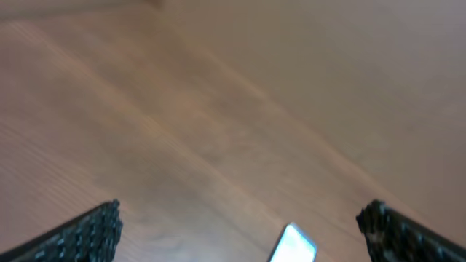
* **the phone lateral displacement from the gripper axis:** right by 11.8 cm
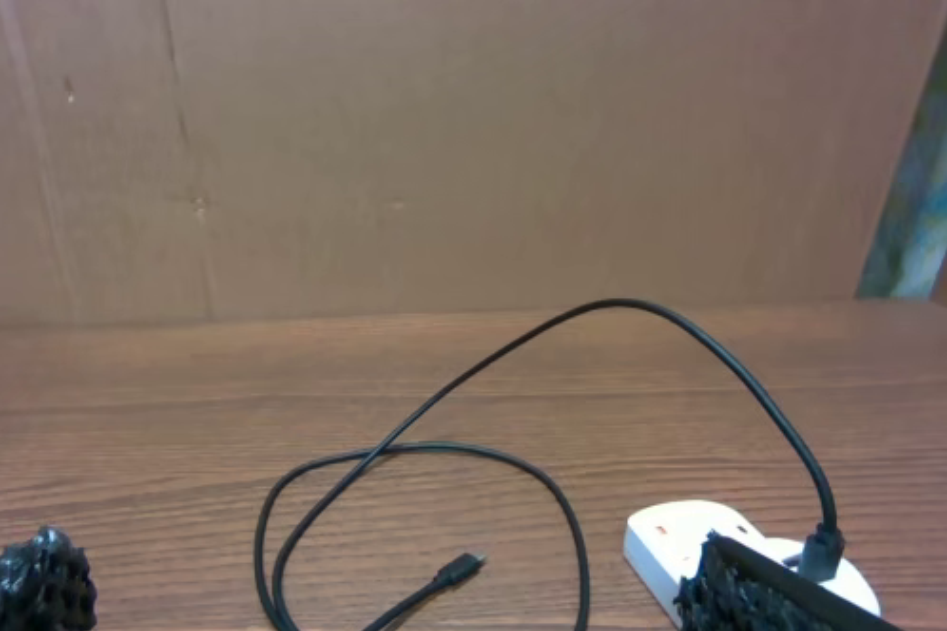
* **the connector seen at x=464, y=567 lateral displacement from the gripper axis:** right by 3.4 cm
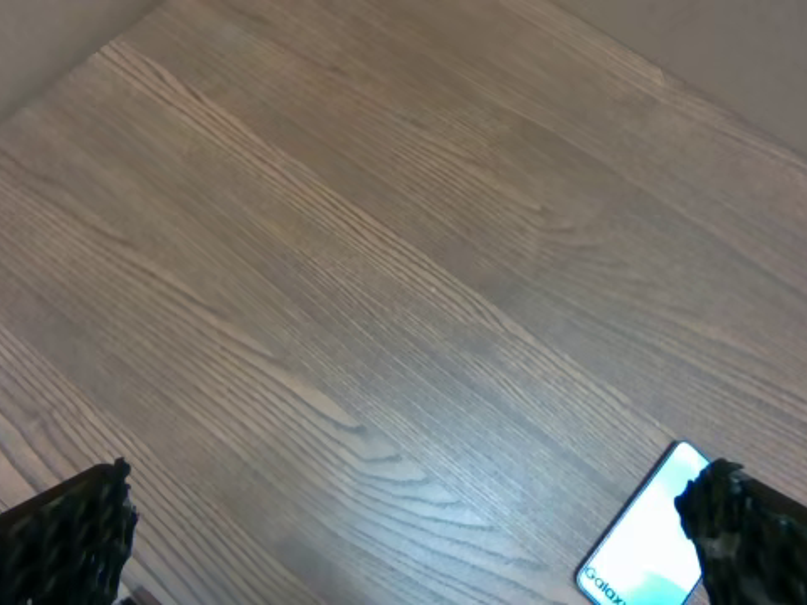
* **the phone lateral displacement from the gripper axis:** right by 19.9 cm
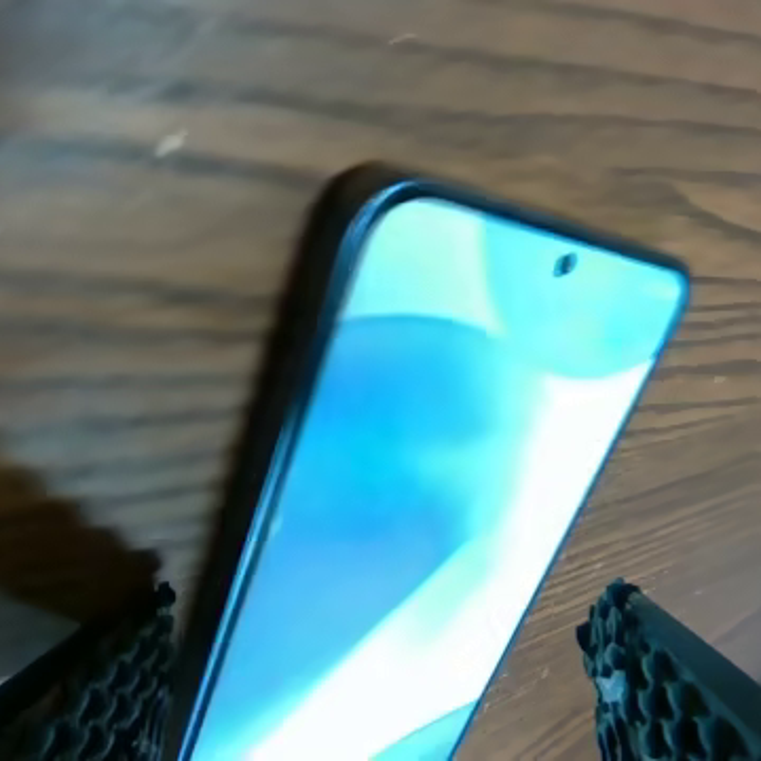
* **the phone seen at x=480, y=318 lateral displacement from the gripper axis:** right by 1.9 cm
